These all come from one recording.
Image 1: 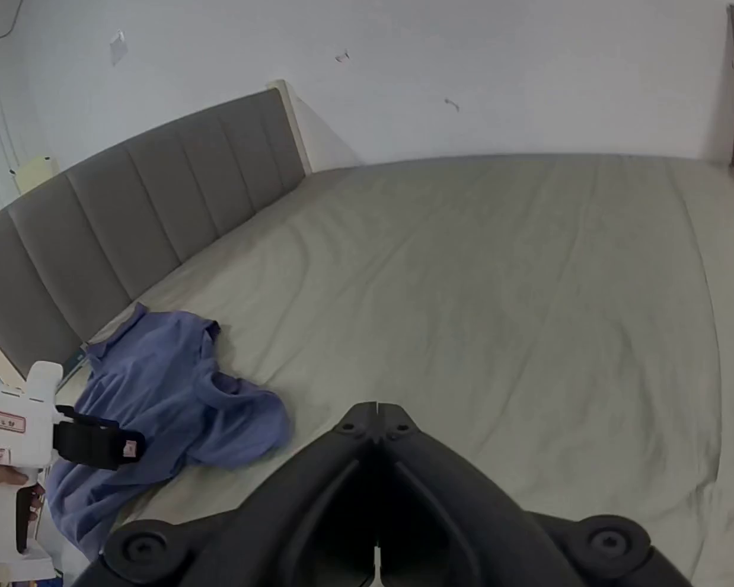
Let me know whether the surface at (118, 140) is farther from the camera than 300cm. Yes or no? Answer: No.
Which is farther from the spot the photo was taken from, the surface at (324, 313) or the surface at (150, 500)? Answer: The surface at (324, 313).
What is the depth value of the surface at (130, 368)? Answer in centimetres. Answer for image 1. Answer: 44.0cm.
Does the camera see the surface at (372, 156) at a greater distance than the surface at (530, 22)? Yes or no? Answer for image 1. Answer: Yes.
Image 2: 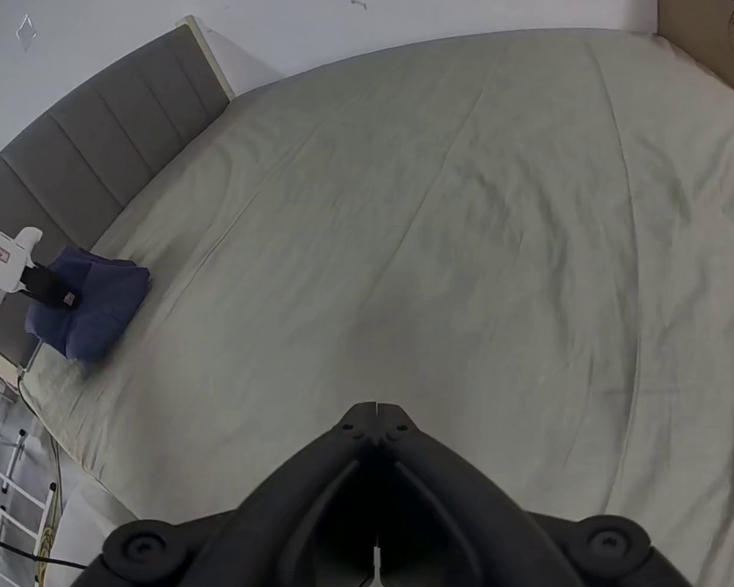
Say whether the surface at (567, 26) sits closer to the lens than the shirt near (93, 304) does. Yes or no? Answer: No.
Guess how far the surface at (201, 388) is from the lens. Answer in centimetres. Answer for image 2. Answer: 29.9cm.
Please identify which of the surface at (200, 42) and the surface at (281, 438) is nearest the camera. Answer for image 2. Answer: The surface at (281, 438).
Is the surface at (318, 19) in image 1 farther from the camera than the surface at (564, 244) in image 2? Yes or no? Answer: Yes.
